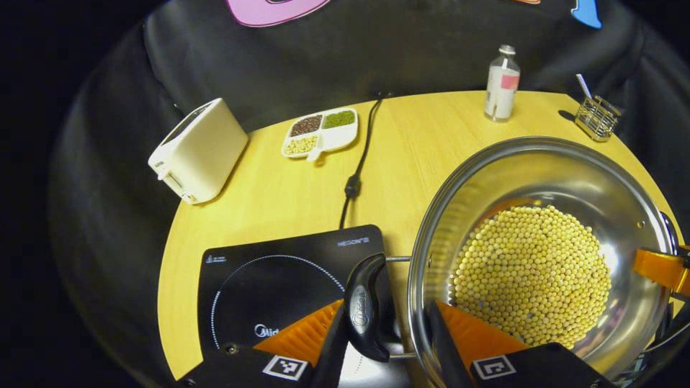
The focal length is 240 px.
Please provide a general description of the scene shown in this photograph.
A tabletop holds a white toaster, a divided dish of small grains or beans, a clear bottle, a small wire basket and a black cooktop. In the foreground, a large shiny pot containing many small yellowish beans is positioned beside the gripper. Dark material surrounds the table.
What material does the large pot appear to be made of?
Shiny metal, likely stainless steel.
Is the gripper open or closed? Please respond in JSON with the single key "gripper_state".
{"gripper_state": "open"}
Tell me the distance from the viewpoint to pixel (192, 215).
42.5cm.
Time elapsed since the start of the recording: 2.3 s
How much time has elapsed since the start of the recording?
The elapsed time since the start of the recording is 2.3 s.
camera to the small bottle at (502, 83) distance pls
28.9cm.
